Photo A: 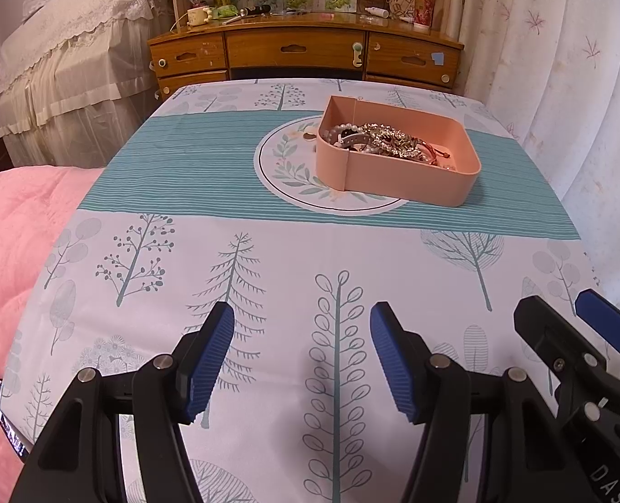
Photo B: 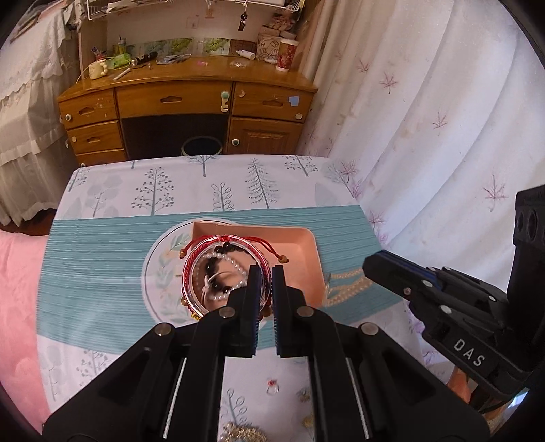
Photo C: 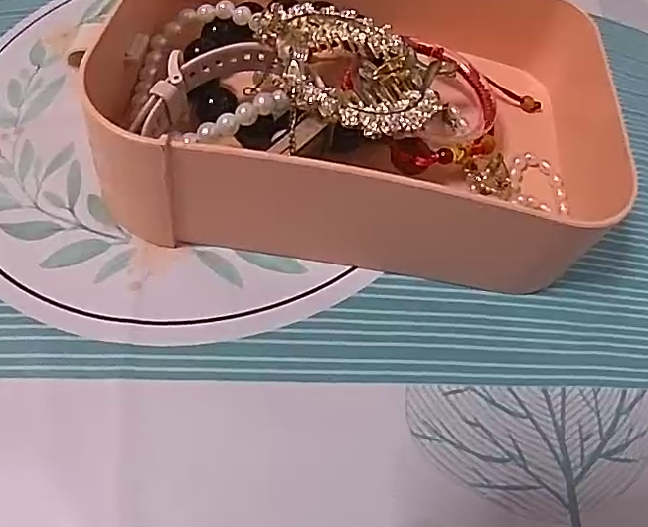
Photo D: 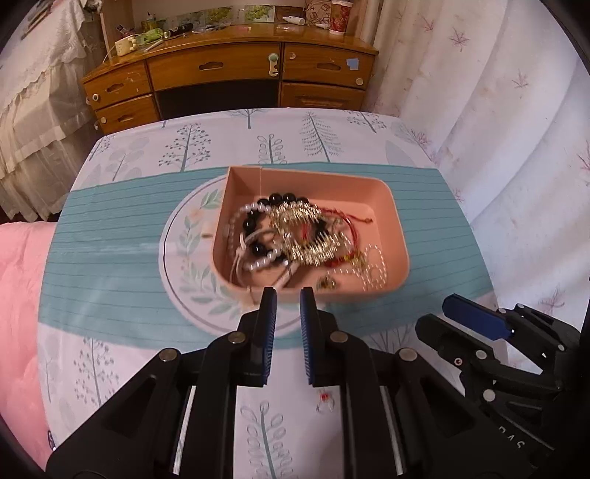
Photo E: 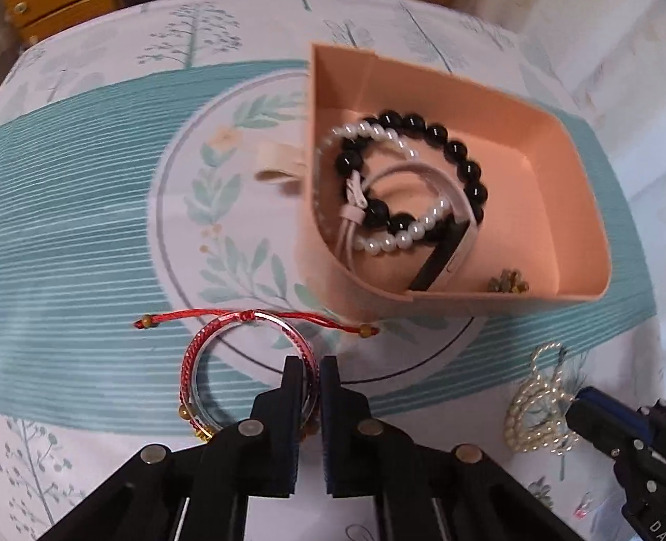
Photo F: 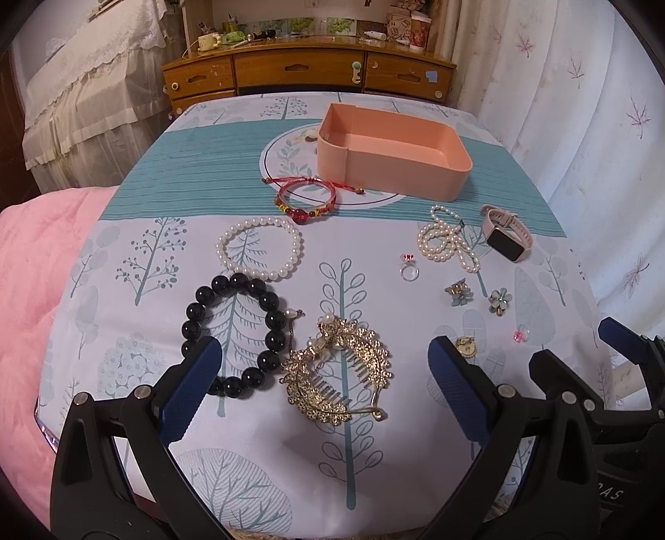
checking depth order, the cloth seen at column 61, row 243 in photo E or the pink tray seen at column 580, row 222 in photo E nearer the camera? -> cloth
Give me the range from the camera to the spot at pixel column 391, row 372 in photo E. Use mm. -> 142
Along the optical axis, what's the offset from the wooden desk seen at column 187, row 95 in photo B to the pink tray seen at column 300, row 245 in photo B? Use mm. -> -346
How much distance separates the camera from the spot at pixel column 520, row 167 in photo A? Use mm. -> 327
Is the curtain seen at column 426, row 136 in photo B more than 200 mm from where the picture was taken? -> yes
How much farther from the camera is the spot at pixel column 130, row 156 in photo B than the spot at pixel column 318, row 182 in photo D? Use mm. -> 587
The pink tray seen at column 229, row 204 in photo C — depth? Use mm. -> 176
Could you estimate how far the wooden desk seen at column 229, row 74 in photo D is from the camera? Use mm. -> 650
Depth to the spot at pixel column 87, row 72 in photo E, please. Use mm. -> 167
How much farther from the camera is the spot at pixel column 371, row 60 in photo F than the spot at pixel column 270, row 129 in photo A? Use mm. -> 350
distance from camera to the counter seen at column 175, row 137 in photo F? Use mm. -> 356
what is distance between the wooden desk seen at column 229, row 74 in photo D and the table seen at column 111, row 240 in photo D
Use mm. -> 717
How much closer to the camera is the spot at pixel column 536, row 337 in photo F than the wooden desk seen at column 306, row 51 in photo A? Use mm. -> 609
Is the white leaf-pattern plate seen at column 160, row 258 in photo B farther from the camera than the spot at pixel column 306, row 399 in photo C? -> yes
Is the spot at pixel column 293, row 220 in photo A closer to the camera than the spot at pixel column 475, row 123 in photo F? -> yes
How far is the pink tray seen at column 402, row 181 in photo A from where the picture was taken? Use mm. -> 255
